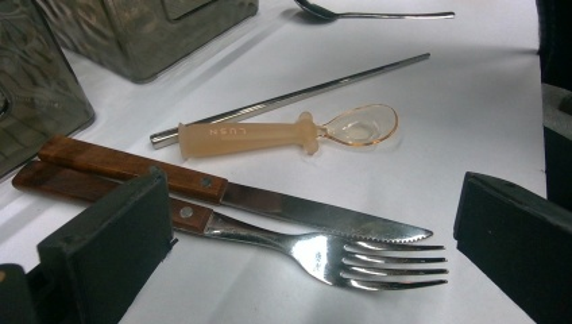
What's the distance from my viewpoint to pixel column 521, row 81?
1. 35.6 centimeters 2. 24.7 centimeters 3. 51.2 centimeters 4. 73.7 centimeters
2
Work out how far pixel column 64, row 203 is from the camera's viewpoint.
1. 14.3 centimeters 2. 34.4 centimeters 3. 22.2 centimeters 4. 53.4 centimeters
1
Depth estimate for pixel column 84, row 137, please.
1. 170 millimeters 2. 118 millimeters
1
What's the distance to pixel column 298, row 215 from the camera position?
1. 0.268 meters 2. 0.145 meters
2
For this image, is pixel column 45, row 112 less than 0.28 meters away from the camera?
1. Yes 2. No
1
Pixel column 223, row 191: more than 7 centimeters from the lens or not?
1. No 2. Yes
2
